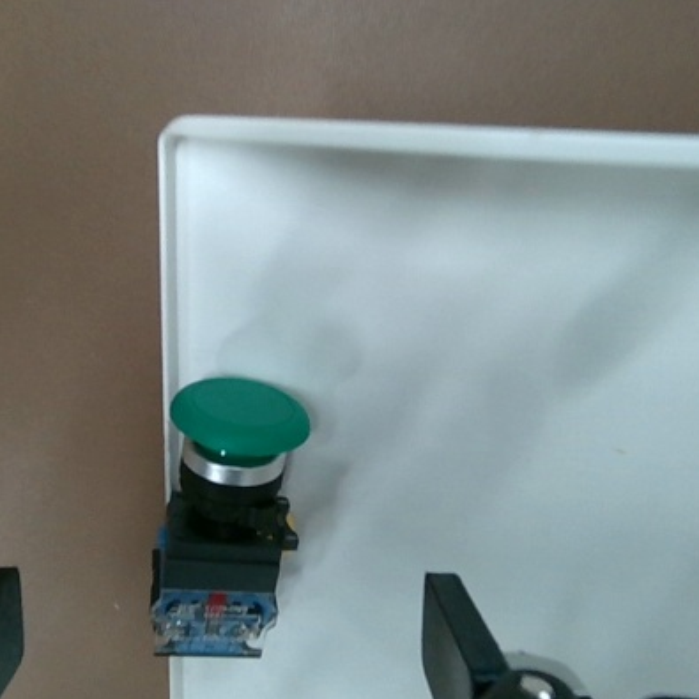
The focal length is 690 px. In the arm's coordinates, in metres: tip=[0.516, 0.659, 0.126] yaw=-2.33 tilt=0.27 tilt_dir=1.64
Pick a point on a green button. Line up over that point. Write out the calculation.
Green button: pixel (227, 508)
Spot straight below the gripper: (247, 536)
Error right in the image ≈ -0.005 m
Error up in the image ≈ 0.009 m
Image right, in the arm's axes = (cos(yaw), sin(yaw)) = (cos(-2.33), sin(-2.33)) = (-0.688, -0.725)
Image up, in the arm's axes = (-sin(yaw), cos(yaw)) = (0.725, -0.688)
Move = error right · image right + error up · image up = -0.005 · (-0.688, -0.725) + 0.009 · (0.725, -0.688) = (0.010, -0.003) m
New position = tip + move = (0.516, 0.659) + (0.010, -0.003) = (0.526, 0.656) m
Distance to move = √(0.010² + (-0.003)²) = 0.010 m
Lined up before the move (within 0.02 m)? 0.010 < 0.02, so yes
